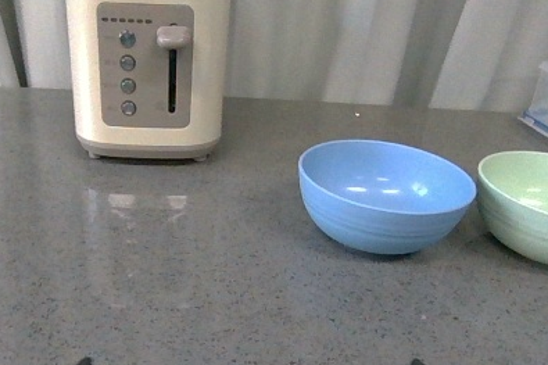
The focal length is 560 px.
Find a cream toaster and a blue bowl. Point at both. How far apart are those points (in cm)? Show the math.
Cream toaster: at (149, 7), depth ~ 47.2 cm
Blue bowl: at (383, 197), depth ~ 48.2 cm
Difference in the image plane ~ 26.0 cm
Depth difference = 48.2 - 47.2 = 1.0 cm
Total distance = sqrt(difference in the image plane**2 + depth difference**2) = sqrt(26.0**2 + 1.0**2) = 26.0 cm
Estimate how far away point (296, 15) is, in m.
0.738
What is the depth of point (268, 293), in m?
0.386
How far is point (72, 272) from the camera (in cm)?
40.0
